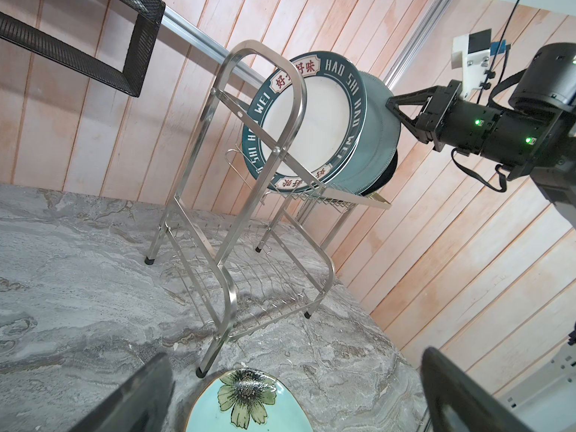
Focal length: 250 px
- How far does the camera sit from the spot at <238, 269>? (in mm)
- I'd estimate 617 mm.
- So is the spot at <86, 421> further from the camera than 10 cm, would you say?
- No
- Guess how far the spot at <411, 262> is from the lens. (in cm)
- Somewhere near 80.3 cm.
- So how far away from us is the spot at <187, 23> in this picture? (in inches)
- The camera is 18.4 in from the spot at <187, 23>.
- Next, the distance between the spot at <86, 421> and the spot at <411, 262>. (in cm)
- Just about 87.1 cm.
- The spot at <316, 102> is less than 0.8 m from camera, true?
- Yes
